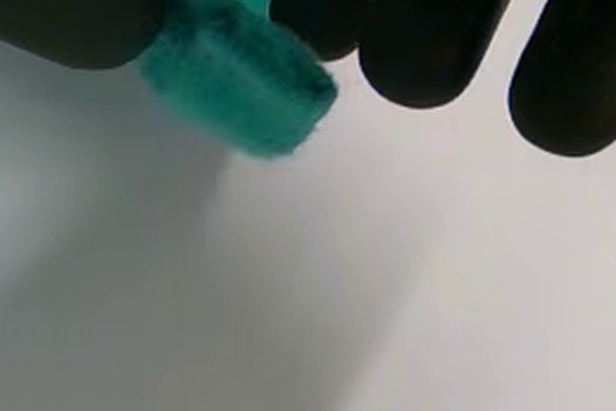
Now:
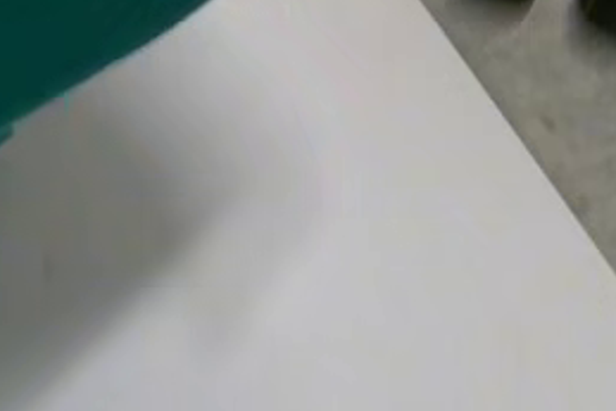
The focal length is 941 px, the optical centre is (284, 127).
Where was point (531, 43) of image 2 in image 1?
out of view
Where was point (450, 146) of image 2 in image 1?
out of view
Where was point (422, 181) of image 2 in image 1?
out of view
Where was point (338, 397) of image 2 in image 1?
out of view
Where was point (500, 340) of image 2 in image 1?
out of view
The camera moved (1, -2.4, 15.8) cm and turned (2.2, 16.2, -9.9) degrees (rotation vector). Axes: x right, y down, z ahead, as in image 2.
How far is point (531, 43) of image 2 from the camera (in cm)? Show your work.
In image 1: out of view, so can't triangulate
Estimated depth ≈ 52.7 cm
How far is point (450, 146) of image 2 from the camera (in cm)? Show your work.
In image 1: out of view, so can't triangulate
Estimated depth ≈ 45.0 cm
